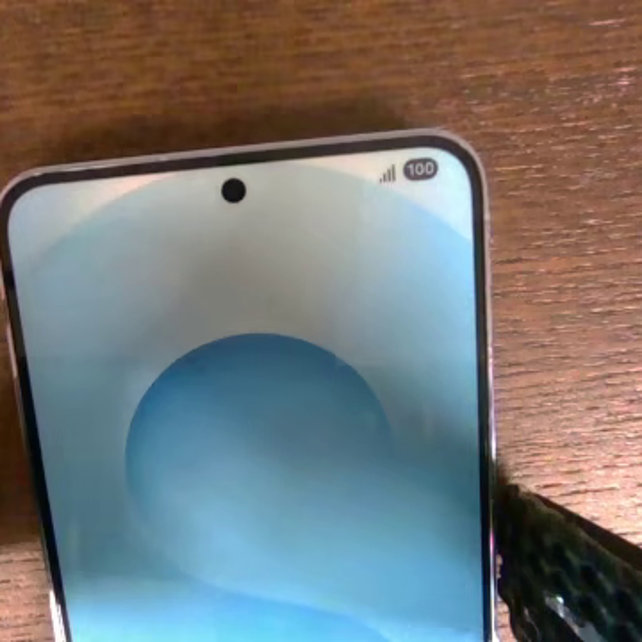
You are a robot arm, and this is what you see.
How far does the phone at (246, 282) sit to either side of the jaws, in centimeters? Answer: 0.2 right
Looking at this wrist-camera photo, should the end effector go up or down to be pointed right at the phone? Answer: up
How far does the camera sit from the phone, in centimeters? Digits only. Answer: 8.6
